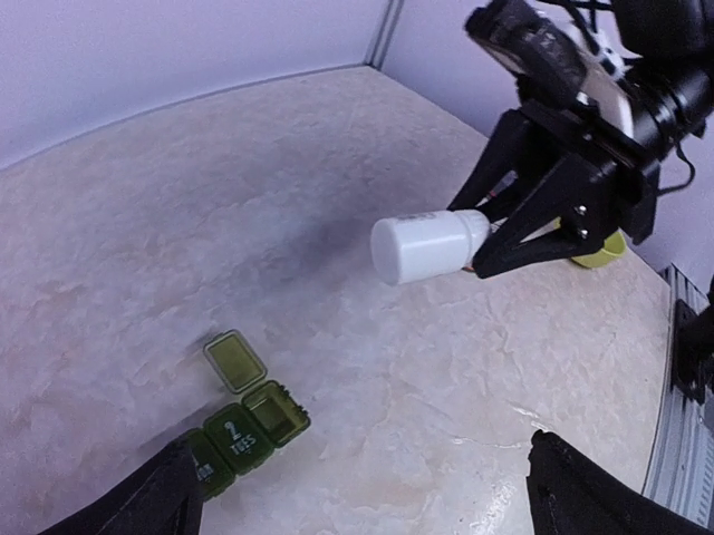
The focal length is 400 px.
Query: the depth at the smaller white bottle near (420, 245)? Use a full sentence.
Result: From the lens, the smaller white bottle near (420, 245) is about 179 mm away.
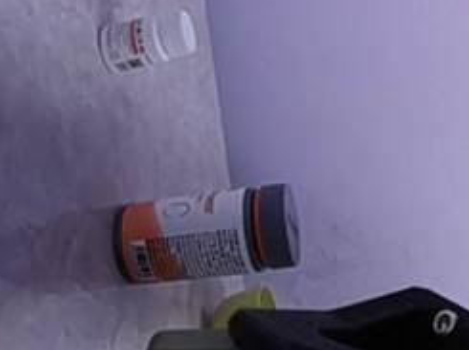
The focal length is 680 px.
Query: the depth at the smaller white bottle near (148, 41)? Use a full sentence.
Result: From the lens, the smaller white bottle near (148, 41) is about 435 mm away.
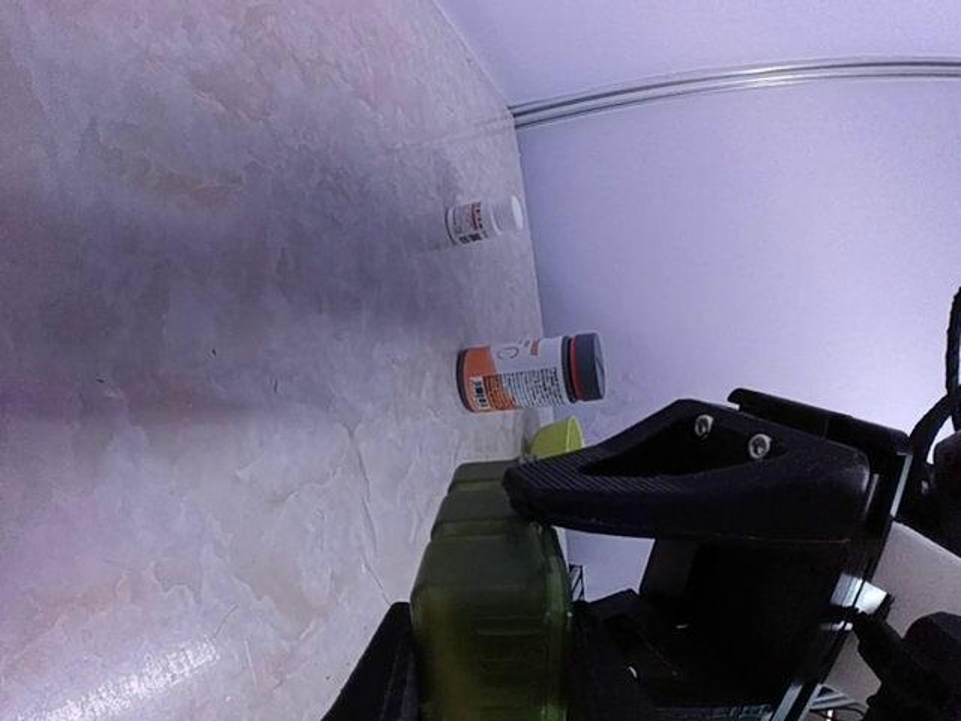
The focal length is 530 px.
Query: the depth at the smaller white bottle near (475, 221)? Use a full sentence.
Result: From the lens, the smaller white bottle near (475, 221) is about 430 mm away.
